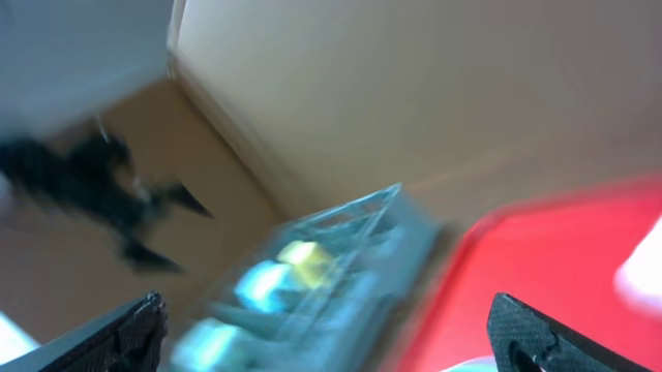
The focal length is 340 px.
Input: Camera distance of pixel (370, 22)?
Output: 61.4 centimeters
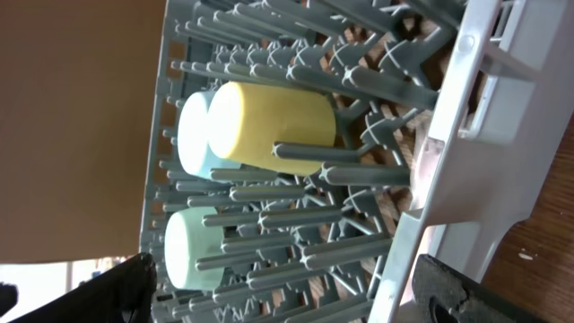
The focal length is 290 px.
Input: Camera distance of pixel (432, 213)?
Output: 11.1 centimeters
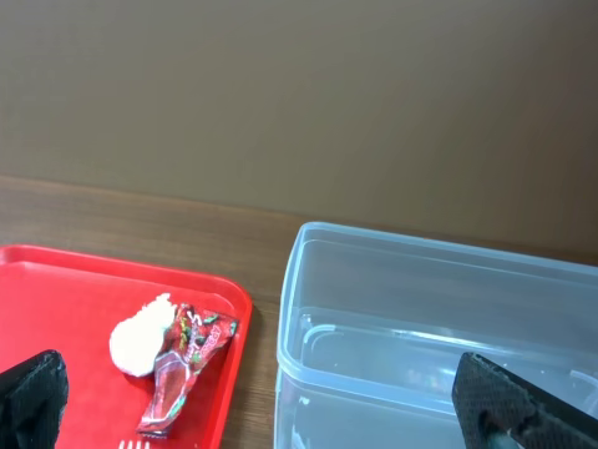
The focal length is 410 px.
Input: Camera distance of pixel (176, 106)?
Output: 55.0 centimeters
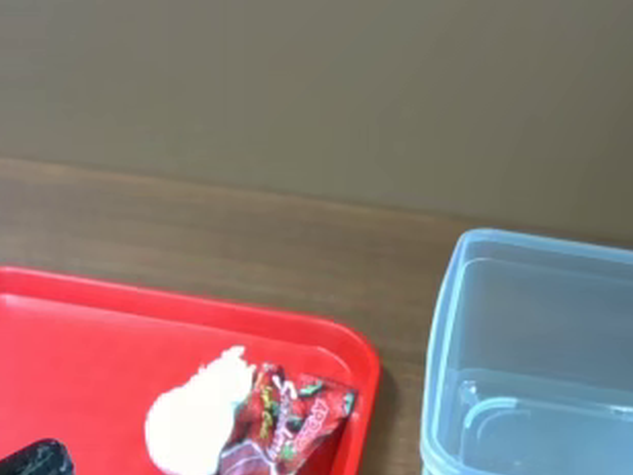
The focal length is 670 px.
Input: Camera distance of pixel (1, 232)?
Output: 55.5 centimeters
